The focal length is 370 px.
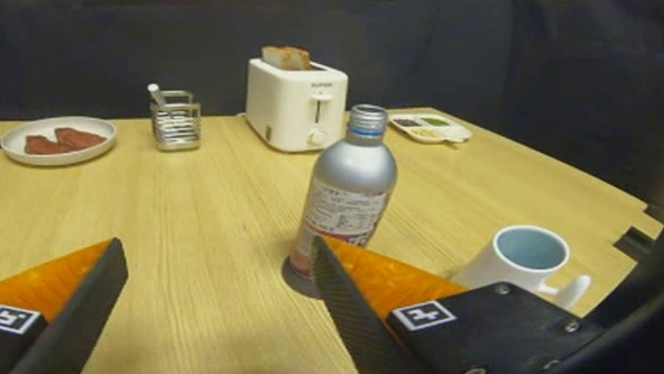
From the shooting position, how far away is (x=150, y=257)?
30.7 cm

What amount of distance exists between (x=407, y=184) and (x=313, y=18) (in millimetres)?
456

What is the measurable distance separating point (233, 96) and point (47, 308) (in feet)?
2.323

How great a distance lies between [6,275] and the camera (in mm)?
223

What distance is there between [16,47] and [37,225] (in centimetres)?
52.1

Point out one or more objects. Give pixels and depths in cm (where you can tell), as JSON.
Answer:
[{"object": "wooden table", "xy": [175, 227], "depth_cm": 35.9}, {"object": "wire rack", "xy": [175, 119]}, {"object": "dark round coaster", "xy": [298, 280], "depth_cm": 30.1}, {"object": "white toaster", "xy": [296, 103], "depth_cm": 55.3}, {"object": "silver bottle", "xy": [346, 192], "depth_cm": 25.3}, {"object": "plate", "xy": [56, 139], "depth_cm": 50.1}]

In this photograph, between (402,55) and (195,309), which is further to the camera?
(402,55)

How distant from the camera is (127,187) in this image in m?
0.421

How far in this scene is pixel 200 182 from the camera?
462mm

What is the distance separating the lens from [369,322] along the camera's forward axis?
104 millimetres

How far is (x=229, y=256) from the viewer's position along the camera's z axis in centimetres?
33.1

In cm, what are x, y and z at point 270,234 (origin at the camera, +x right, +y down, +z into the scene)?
(-6.1, 5.6, 37.7)

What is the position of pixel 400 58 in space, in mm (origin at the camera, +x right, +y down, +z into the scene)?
(184, -336, 836)

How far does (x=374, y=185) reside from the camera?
0.252 meters

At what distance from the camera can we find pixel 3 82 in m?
0.508

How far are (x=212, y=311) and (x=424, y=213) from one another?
0.941 feet

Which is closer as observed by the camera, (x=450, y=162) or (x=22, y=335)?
(x=22, y=335)

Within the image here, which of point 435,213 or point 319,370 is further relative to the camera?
point 435,213
